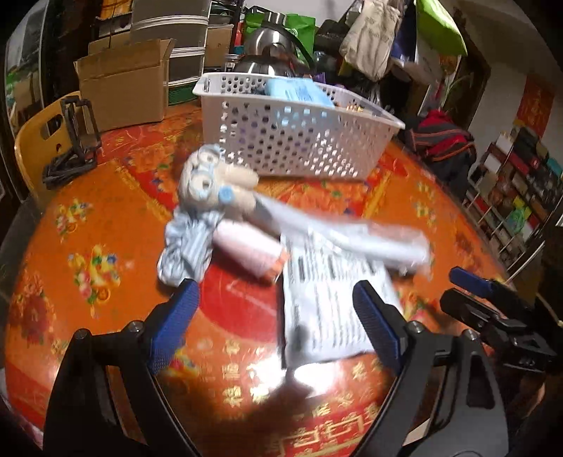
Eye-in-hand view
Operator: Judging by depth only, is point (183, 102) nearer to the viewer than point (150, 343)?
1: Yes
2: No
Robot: 2
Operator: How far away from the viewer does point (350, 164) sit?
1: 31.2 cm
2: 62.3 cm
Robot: 1
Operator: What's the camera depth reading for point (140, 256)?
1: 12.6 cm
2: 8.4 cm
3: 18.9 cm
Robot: 3
